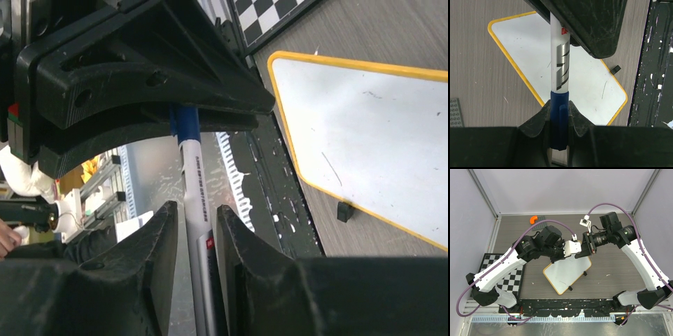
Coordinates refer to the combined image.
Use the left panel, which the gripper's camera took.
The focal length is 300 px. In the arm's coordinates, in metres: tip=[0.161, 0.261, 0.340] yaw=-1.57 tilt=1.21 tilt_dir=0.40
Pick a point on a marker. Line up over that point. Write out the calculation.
Marker: pixel (196, 182)
Spot straight below the gripper: (196, 208)
Offset right in the picture ≈ 0.018 m
Offset up in the picture ≈ 0.010 m
Picture right, in the arm's axes = (cos(yaw), sin(yaw)) = (cos(-1.57), sin(-1.57)) = (0.001, -1.000)
Picture up, in the arm's axes = (-sin(yaw), cos(yaw)) = (1.000, 0.001)
Move = offset right * picture right + offset up * picture up = 0.018 * (0.001, -1.000) + 0.010 * (1.000, 0.001) = (0.010, -0.018) m
Goal = tip + move = (0.161, 0.261) + (0.010, -0.018) = (0.171, 0.243) m
Length of the move = sqrt(0.010^2 + (-0.018)^2) = 0.021 m
Already lined up (within 0.02 m)? 0.021 >= 0.02, so no
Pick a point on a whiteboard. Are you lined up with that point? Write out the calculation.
Whiteboard: pixel (399, 140)
Spot straight below the gripper: (196, 208)
Offset right in the picture ≈ 0.049 m
Offset up in the picture ≈ 0.063 m
Picture right, in the arm's axes = (cos(yaw), sin(yaw)) = (cos(-1.57), sin(-1.57)) = (0.001, -1.000)
Picture up, in the arm's axes = (-sin(yaw), cos(yaw)) = (1.000, 0.001)
Move = offset right * picture right + offset up * picture up = 0.049 * (0.001, -1.000) + 0.063 * (1.000, 0.001) = (0.063, -0.049) m
Goal = tip + move = (0.161, 0.261) + (0.063, -0.049) = (0.224, 0.212) m
Length of the move = sqrt(0.063^2 + (-0.049)^2) = 0.080 m
Lined up (within 0.02 m)? 0.080 >= 0.02, so no
